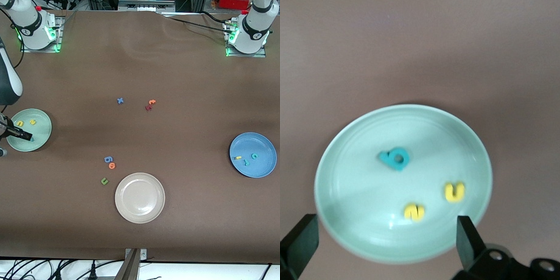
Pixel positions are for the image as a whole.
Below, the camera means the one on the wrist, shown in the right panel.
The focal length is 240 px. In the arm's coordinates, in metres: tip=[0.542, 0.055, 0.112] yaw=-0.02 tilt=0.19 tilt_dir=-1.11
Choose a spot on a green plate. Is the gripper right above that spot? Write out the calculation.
Green plate: at (345, 170)
Going straight down, the gripper lands at: (386, 159)
Offset right in the picture: about -0.047 m
Offset up in the picture: about -0.012 m
Picture right, in the arm's axes = (cos(yaw), sin(yaw)) = (cos(-0.02), sin(-0.02)) = (1.000, -0.020)
Picture up, in the arm's axes = (-sin(yaw), cos(yaw)) = (0.020, 1.000)
Move = offset right * picture right + offset up * picture up = -0.047 * (1.000, -0.020) + (-0.012) * (0.020, 1.000) = (-0.047, -0.011) m
Target = tip + move = (0.542, 0.055) + (-0.047, -0.011) = (0.495, 0.044) m
Length of the move = sqrt((-0.047)^2 + (-0.011)^2) = 0.048 m
Lined up (within 0.02 m)? 0.048 >= 0.02, so no
